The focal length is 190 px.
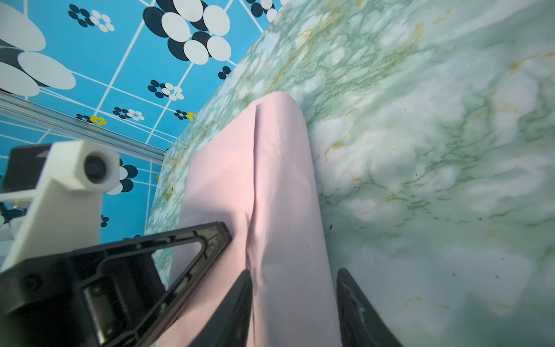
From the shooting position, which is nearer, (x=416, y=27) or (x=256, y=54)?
(x=416, y=27)

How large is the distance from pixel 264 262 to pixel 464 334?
11.0 centimetres

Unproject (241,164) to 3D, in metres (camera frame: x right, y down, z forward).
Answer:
(-0.040, -0.003, 0.148)

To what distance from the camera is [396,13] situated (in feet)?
0.63

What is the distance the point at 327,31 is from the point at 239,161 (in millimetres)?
214

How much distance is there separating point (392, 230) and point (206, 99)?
0.60m

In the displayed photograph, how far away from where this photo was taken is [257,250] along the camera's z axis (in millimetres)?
114

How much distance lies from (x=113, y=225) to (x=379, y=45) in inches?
30.58

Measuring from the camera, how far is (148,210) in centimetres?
65.2

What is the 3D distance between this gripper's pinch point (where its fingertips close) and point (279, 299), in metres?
0.02

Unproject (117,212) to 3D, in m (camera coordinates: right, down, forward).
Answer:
(-0.543, 0.125, 0.591)

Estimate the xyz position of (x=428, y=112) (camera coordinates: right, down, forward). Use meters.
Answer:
(0.100, -0.039, 0.144)

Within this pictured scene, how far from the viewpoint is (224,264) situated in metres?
0.13

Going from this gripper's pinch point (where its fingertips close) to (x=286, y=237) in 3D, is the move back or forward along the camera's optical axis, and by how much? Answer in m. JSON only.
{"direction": "forward", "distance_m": 0.027}

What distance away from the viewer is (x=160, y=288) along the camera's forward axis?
0.13 metres

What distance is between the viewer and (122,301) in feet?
0.36

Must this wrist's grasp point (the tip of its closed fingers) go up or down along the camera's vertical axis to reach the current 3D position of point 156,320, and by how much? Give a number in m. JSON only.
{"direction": "down", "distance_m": 0.028}

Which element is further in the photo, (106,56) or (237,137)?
(106,56)

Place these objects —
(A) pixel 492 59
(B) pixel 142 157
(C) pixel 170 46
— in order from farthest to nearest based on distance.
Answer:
(B) pixel 142 157
(C) pixel 170 46
(A) pixel 492 59

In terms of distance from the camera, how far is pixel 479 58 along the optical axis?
133 mm

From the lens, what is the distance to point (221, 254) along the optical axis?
5.29 inches

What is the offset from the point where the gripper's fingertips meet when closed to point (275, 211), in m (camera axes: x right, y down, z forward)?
(-0.011, -0.025, 0.029)

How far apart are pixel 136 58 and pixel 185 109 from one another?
0.16m

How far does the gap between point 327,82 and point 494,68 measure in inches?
5.53

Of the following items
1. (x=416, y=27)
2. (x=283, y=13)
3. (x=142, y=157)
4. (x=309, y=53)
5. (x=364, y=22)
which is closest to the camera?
(x=416, y=27)

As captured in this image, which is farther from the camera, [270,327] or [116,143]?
[116,143]

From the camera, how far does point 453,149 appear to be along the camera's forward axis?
0.418 feet
